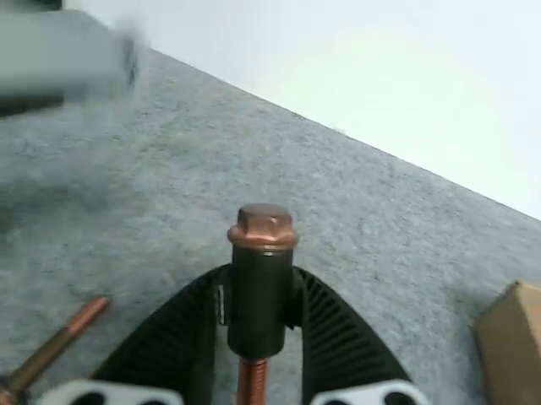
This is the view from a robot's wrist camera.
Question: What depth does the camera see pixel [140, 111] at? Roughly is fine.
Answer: Looks like 16 inches.

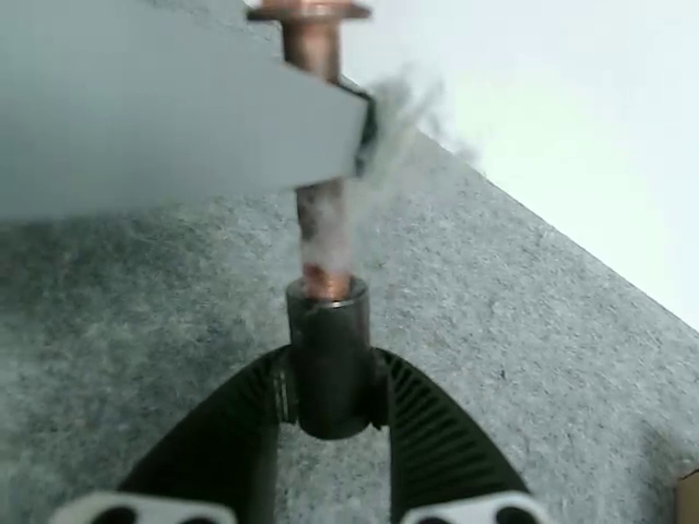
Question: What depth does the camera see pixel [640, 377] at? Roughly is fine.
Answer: Looks like 13 inches.

